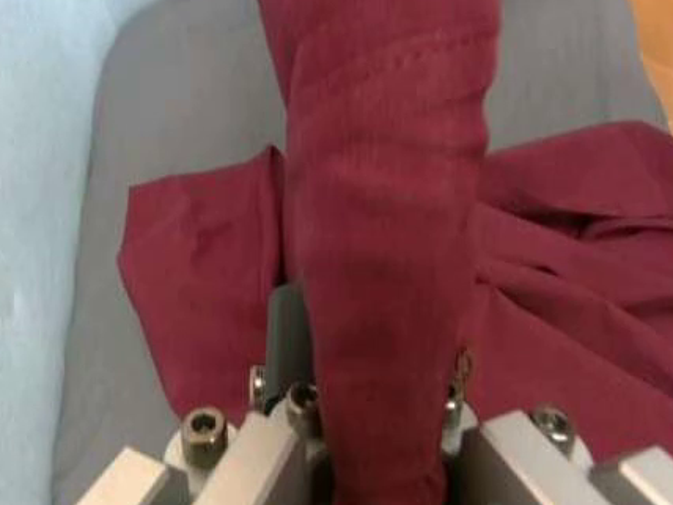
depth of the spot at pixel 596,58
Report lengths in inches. ~19.9 in
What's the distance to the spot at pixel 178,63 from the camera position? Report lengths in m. ~0.601 m
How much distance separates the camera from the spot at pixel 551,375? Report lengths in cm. ~35.1 cm
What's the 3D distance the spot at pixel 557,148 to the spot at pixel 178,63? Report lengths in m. ~0.417 m
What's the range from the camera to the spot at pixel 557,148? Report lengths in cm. ~45.0 cm
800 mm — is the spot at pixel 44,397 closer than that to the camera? yes
